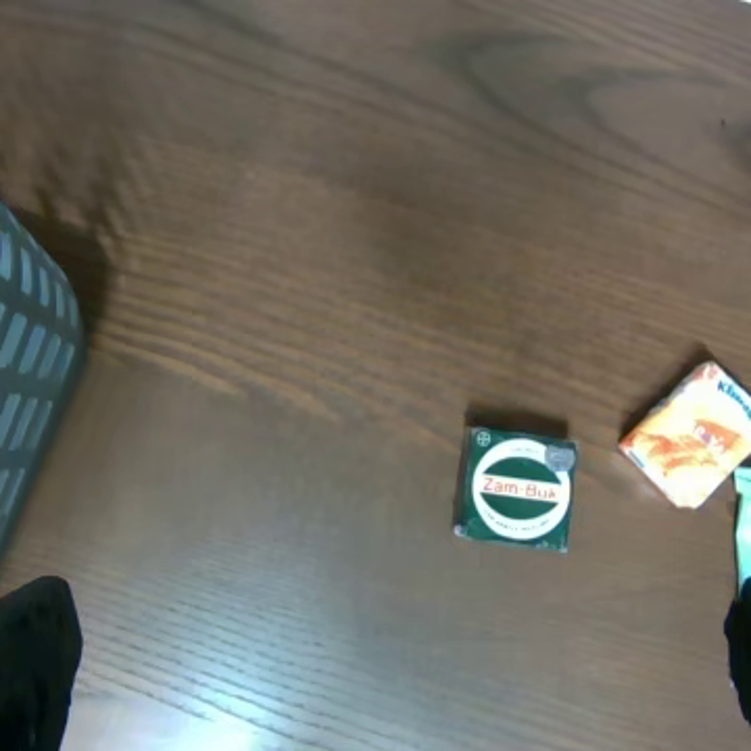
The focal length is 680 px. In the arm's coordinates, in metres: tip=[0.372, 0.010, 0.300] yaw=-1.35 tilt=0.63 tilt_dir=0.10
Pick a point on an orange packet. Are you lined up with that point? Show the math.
Orange packet: pixel (706, 428)
Going straight down, the gripper lands at: (348, 521)
Error right in the picture ~ 0.203 m
Error up in the picture ~ 0.055 m
Picture right, in the arm's axes = (cos(yaw), sin(yaw)) = (cos(-1.35), sin(-1.35)) = (0.219, -0.976)
Picture up, in the arm's axes = (-sin(yaw), cos(yaw)) = (0.976, 0.219)
Move = error right * picture right + error up * picture up = 0.203 * (0.219, -0.976) + 0.055 * (0.976, 0.219) = (0.098, -0.186) m
Goal = tip + move = (0.372, 0.010) + (0.098, -0.186) = (0.470, -0.176) m
Distance to move = sqrt(0.098**2 + (-0.186)**2) = 0.210 m
Lined up (within 0.02 m)? 0.210 >= 0.02, so no
